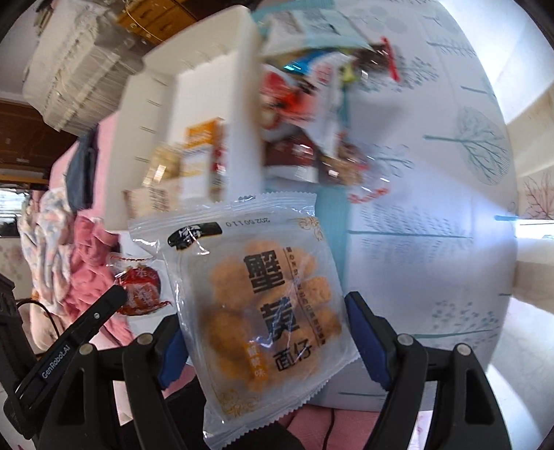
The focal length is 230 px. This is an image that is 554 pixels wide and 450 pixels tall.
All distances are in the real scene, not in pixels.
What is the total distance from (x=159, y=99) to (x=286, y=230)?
1.374ft

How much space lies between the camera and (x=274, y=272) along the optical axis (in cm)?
10.3

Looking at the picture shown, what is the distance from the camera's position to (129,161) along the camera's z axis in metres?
0.312

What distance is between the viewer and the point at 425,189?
0.204 meters

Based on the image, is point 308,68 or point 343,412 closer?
point 308,68

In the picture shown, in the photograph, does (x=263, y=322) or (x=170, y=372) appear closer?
(x=170, y=372)

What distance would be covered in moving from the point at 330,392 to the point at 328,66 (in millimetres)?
373

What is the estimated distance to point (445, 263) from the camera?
0.635ft

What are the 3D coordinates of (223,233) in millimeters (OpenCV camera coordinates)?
(-25, 4, 103)

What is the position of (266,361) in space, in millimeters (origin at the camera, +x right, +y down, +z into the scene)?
(-4, 61, 87)

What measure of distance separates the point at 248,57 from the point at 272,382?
294mm

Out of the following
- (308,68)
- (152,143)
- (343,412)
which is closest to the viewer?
(308,68)

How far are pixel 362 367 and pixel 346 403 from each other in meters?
0.069

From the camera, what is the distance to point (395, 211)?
21.7 centimetres

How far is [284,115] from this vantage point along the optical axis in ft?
0.607

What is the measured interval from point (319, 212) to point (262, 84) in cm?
15.4

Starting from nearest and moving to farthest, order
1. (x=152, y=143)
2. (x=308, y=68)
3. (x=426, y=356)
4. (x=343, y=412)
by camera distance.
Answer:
(x=426, y=356), (x=308, y=68), (x=343, y=412), (x=152, y=143)

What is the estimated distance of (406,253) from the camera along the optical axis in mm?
211

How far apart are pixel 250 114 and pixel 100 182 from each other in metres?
0.859

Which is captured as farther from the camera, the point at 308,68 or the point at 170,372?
the point at 308,68

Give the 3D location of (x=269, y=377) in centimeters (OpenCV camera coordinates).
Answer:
(-0.3, 6.9, 8.5)

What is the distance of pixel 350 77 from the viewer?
0.700 feet

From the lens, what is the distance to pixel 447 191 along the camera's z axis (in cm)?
19.4
